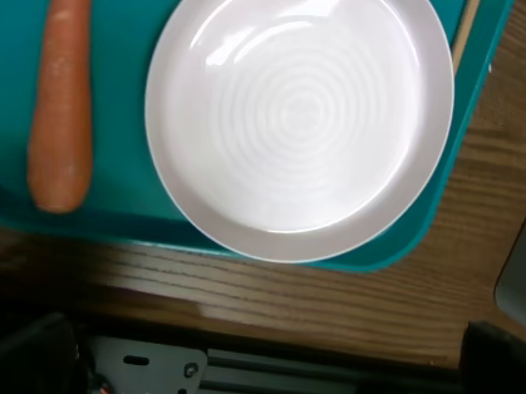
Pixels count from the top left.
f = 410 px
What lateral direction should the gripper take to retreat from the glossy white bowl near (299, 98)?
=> left
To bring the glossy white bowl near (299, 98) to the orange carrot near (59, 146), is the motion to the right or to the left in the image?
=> left
